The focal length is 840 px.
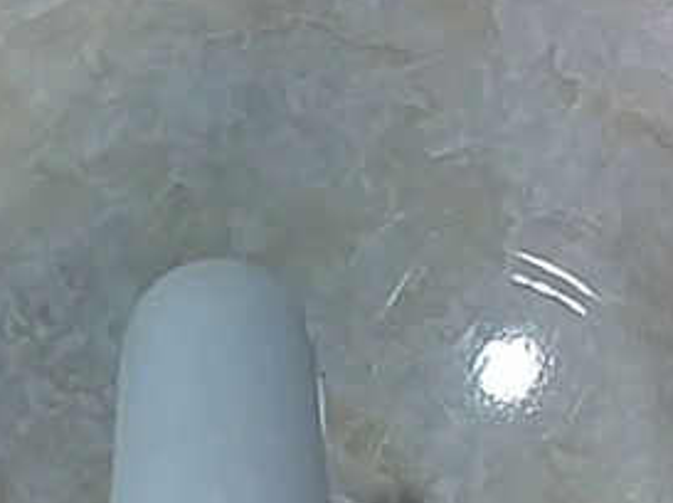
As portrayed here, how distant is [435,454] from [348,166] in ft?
0.34

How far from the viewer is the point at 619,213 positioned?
27.2 centimetres

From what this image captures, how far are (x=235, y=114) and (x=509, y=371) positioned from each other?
0.456ft

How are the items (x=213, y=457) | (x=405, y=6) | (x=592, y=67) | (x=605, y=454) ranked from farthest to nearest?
1. (x=405, y=6)
2. (x=592, y=67)
3. (x=605, y=454)
4. (x=213, y=457)

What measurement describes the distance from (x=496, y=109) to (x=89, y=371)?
0.571 ft

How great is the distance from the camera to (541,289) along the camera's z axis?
271 millimetres

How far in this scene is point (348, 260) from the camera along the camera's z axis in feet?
0.95

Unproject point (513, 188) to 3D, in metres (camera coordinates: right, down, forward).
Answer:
(0.061, -0.021, 0.283)

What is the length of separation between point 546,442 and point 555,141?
0.332 feet

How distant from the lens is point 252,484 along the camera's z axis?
0.08m

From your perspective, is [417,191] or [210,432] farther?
[417,191]

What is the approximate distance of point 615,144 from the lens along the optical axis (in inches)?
10.98

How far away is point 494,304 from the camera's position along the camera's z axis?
27.4 centimetres

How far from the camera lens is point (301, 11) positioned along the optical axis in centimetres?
32.2

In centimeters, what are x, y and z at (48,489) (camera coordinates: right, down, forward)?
(-10.3, 8.9, 28.7)

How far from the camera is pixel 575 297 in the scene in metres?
0.27

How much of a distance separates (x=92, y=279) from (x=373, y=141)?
0.12 meters

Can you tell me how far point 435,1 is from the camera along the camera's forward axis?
12.21 inches

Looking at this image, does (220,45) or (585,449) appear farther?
(220,45)

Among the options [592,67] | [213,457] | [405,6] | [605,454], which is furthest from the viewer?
[405,6]

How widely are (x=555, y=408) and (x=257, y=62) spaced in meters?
0.17

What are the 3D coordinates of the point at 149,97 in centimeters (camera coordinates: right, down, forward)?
(-7.5, -6.1, 32.6)

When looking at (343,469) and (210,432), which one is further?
(343,469)
